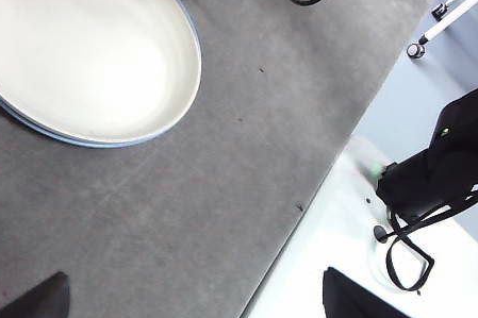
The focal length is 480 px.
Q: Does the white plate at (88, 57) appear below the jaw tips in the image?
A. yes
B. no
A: B
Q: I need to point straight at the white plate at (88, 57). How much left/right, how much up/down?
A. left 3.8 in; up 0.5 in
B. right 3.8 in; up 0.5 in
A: A
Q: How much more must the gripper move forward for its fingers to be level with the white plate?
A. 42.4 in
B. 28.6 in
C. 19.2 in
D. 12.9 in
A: D
